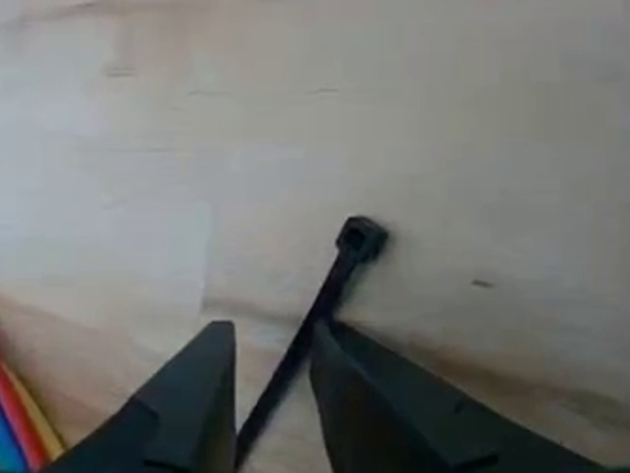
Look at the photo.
The spot at <53, 101> from the ziptie at pixel <307, 333>, distance? (Unit: mm)
72 millimetres
The spot at <456, 42> from the spot at <239, 343>, distance? (Unit: mm)
55 millimetres
The spot at <407, 86> from the spot at <294, 152>, distance? (Unit: mm)
20 millimetres
The spot at <337, 133> from the spot at <229, 250>, distance? (Unit: mm)
26 millimetres
